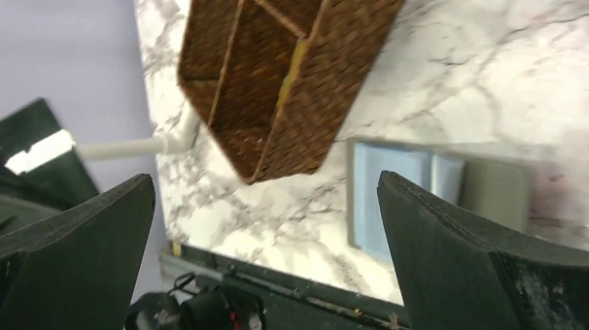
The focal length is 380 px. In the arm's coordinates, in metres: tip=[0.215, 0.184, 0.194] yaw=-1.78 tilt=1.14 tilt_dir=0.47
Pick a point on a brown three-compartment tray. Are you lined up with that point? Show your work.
Brown three-compartment tray: at (237, 86)
Going straight down, the gripper lands at: (487, 145)
Offset right in the image ≈ -0.216 m
Offset up in the image ≈ 0.045 m
Image right, in the arm's axes = (cos(yaw), sin(yaw)) = (cos(-1.78), sin(-1.78)) = (-0.208, -0.978)
Image up, in the arm's axes = (-sin(yaw), cos(yaw)) = (0.978, -0.208)
Move = offset right × image right + offset up × image up = -0.216 × (-0.208, -0.978) + 0.045 × (0.978, -0.208) = (0.089, 0.202) m
Goal = tip + move = (0.215, 0.184) + (0.089, 0.202) = (0.304, 0.386) m
Distance to move = √(0.089² + 0.202²) = 0.221 m
Lined up (within 0.02 m)? 0.221 ≥ 0.02, so no
